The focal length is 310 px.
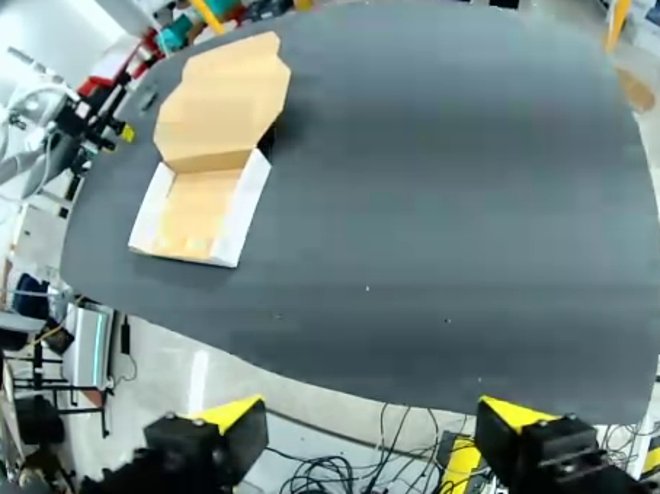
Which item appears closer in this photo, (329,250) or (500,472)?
(500,472)

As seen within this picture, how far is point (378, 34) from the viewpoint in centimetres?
43.5

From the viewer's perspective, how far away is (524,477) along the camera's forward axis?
5.4cm

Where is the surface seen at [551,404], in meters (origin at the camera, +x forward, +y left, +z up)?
(0.200, -0.206, -0.143)

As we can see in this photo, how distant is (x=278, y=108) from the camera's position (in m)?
0.339

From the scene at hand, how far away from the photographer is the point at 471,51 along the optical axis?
365 mm

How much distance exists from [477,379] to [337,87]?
1.360ft

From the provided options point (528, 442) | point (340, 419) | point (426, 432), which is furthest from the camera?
point (340, 419)

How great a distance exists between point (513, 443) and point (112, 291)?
0.584 m

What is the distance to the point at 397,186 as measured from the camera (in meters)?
0.322

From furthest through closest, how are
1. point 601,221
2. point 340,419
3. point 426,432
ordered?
point 340,419 → point 426,432 → point 601,221

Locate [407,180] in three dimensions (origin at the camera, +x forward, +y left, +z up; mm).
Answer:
(320, -83, 73)

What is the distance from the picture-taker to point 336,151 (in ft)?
1.193

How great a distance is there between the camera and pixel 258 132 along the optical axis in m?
0.352

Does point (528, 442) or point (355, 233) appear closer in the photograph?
point (528, 442)

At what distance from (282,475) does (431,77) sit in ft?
3.885

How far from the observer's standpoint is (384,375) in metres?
0.263

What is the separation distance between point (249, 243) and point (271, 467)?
937 millimetres

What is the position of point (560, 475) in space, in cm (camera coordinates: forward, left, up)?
(4.1, -5.4, -5.4)

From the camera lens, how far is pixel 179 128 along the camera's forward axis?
40.8 cm

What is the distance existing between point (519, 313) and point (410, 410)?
2.575 ft

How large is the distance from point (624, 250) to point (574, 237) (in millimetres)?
71

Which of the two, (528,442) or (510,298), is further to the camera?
(510,298)
